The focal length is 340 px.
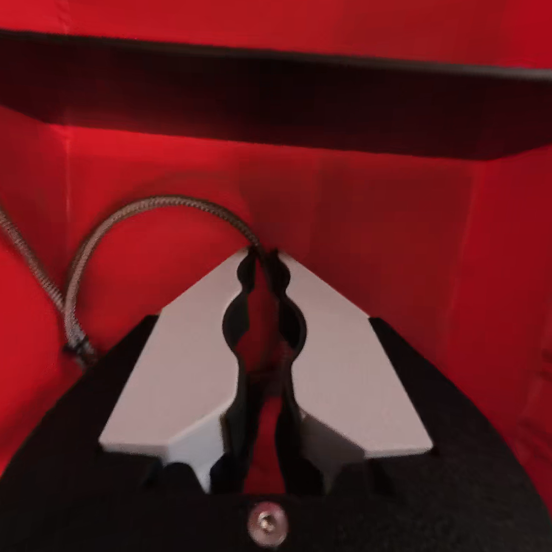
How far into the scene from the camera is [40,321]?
145 mm

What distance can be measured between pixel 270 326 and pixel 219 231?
0.167 ft

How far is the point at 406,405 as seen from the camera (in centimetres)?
7.2

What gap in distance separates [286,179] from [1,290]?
0.399 feet

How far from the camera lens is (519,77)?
70 millimetres

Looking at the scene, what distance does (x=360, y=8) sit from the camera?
143 millimetres

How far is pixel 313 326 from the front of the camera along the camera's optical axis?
0.09 m

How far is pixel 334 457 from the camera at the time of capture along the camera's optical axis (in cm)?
6.9

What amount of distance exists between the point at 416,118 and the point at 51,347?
17.2 cm

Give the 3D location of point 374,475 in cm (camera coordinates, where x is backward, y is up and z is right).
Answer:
(-6.2, -3.7, 1.8)

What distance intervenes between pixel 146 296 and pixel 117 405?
0.10m

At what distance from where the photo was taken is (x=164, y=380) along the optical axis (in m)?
0.07

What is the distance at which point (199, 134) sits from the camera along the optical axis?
14.7 cm

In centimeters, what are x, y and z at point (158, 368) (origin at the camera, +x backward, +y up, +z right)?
(-7.8, -2.2, -2.8)

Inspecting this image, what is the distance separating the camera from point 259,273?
0.522 feet

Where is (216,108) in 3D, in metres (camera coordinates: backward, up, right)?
(-0.106, 0.051, -0.019)

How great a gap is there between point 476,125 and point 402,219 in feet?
0.18
